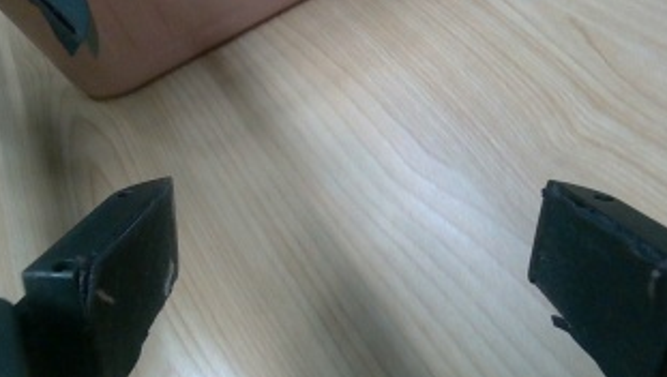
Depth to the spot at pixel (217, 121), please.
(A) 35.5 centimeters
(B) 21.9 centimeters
(B) 21.9 centimeters
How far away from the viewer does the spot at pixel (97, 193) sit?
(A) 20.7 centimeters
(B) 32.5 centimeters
(A) 20.7 centimeters
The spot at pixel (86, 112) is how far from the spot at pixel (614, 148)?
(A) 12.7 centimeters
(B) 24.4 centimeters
(B) 24.4 centimeters
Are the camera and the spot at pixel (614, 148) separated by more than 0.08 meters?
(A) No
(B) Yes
(B) Yes
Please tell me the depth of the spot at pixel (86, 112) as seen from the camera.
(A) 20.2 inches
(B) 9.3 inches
(B) 9.3 inches
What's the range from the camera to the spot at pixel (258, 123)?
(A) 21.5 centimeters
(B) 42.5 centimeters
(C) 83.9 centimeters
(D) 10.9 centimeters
(A) 21.5 centimeters
